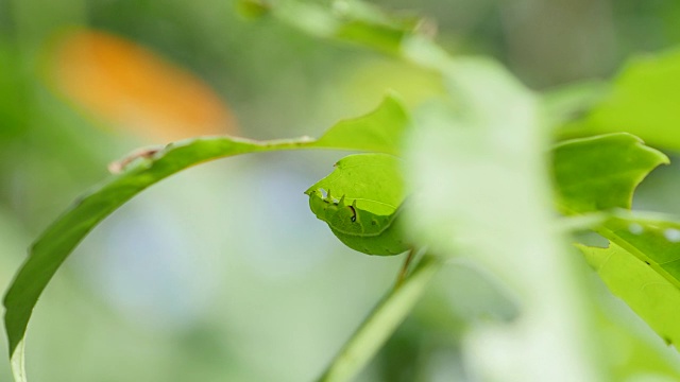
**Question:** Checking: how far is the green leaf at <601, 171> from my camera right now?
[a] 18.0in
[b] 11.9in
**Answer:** [a] 18.0in

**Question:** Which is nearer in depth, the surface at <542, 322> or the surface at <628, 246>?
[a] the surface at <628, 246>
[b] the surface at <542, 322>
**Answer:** [b] the surface at <542, 322>

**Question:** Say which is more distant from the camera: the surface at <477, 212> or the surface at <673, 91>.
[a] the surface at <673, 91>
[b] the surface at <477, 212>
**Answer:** [a] the surface at <673, 91>

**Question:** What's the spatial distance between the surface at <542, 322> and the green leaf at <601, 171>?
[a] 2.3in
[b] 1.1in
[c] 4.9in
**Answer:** [c] 4.9in

